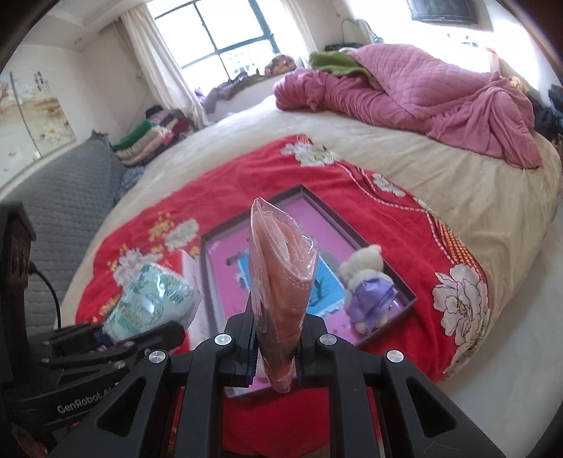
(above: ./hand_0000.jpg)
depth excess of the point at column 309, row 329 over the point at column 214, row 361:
2.3 cm
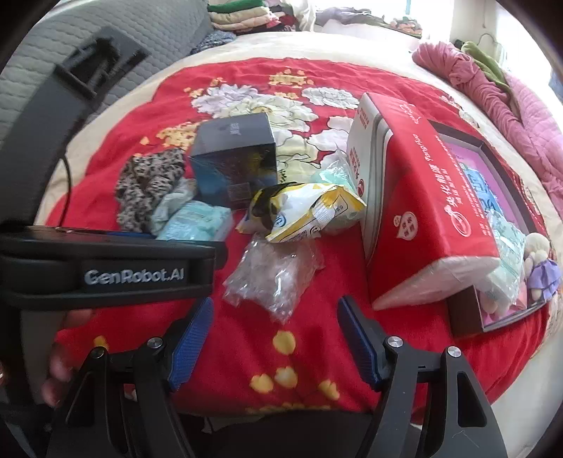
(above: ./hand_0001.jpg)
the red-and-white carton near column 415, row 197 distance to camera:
10.3 cm
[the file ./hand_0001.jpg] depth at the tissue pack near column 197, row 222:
16.9 cm
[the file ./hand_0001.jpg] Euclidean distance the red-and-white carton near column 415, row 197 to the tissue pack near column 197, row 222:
15.7 cm
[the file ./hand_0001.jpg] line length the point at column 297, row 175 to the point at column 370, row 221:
10.0 cm
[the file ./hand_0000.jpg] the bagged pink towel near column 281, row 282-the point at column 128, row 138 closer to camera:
the bagged pink towel near column 281, row 282
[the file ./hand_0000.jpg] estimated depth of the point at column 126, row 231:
62.8 cm
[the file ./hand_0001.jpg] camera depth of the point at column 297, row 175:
22.4 cm
